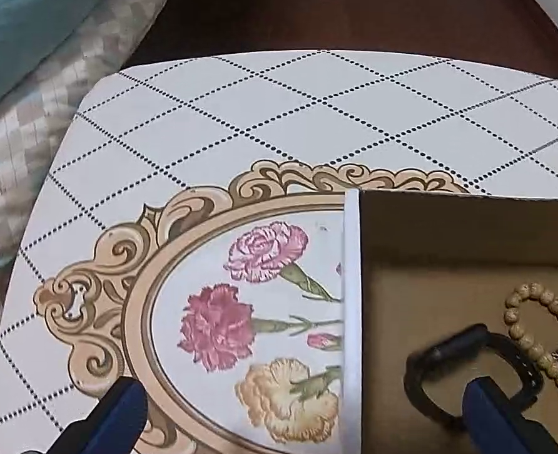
> In this picture, how far from the camera is point (436,32)? Measure in inches. Digits only.
41.0
> In this picture, how far from the camera is point (205,213)? Measure in inches. Digits only.
9.5
> In this picture, how far from the camera is point (27,175)? Measure in inches. Digits only.
11.9
> In this picture, how far from the camera is point (451,351)? Measure in inches. Digits only.
6.0
> In this picture, how far from the camera is point (530,443)? Measure in inches. Digits only.
2.5
> In this picture, how far from the camera is point (103,289)? Measure in inches. Digits only.
8.7
